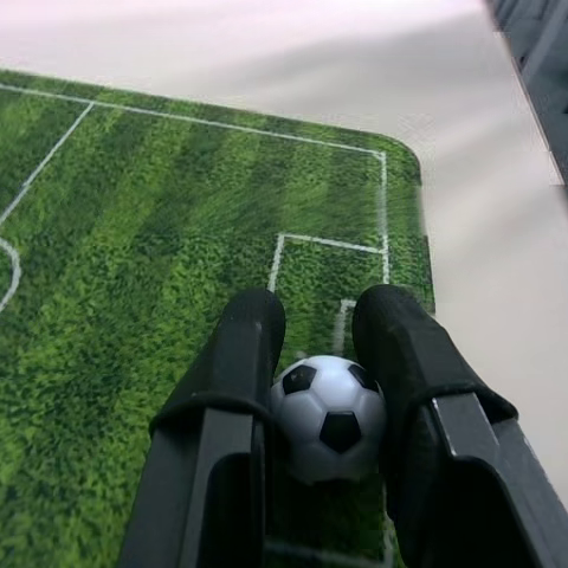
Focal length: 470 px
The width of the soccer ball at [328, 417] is 1.7cm.
